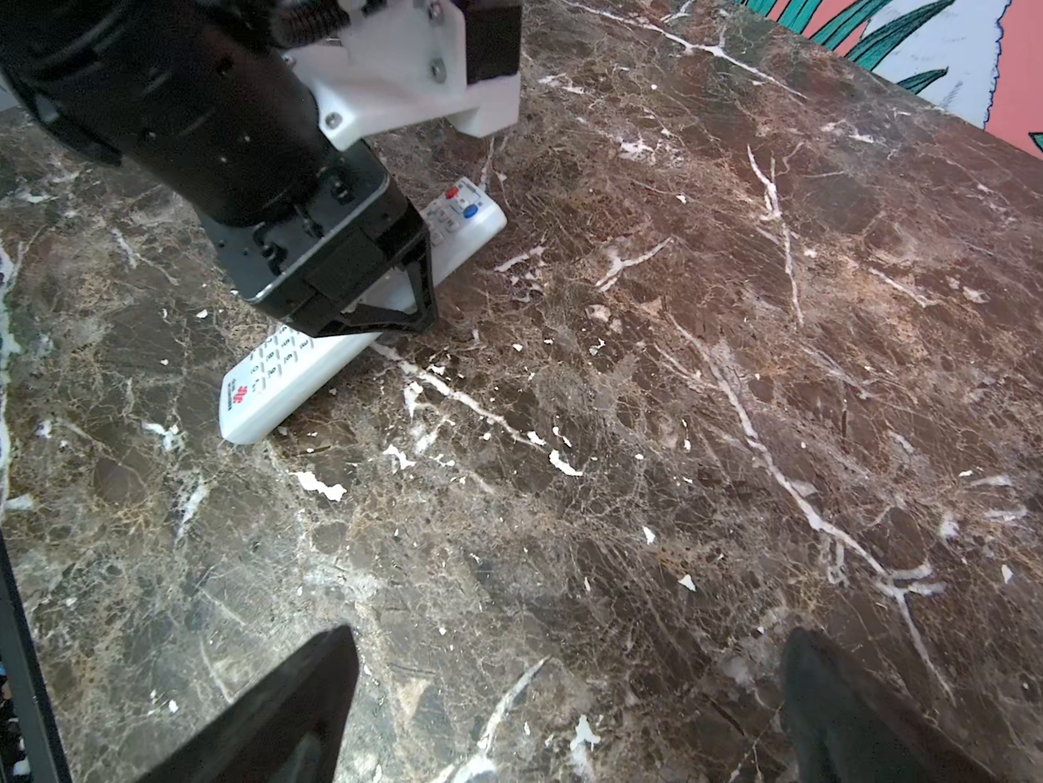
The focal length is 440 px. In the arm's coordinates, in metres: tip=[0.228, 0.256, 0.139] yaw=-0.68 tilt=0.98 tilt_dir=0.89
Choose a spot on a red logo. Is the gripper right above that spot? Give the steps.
Red logo: pixel (242, 392)
Spot straight below the gripper: (559, 663)
Error right in the image ≈ -0.179 m
Error up in the image ≈ 0.126 m
Image right, in the arm's axes = (cos(yaw), sin(yaw)) = (cos(-0.68), sin(-0.68)) = (0.778, -0.629)
Image up, in the arm's axes = (-sin(yaw), cos(yaw)) = (0.629, 0.778)
Move = error right × image right + error up × image up = -0.179 × (0.778, -0.629) + 0.126 × (0.629, 0.778) = (-0.060, 0.211) m
Target = tip + move = (0.228, 0.256) + (-0.060, 0.211) = (0.168, 0.467) m
Length of the move = √((-0.060)² + 0.211²) = 0.219 m
Lined up (within 0.02 m)? 0.219 ≥ 0.02, so no
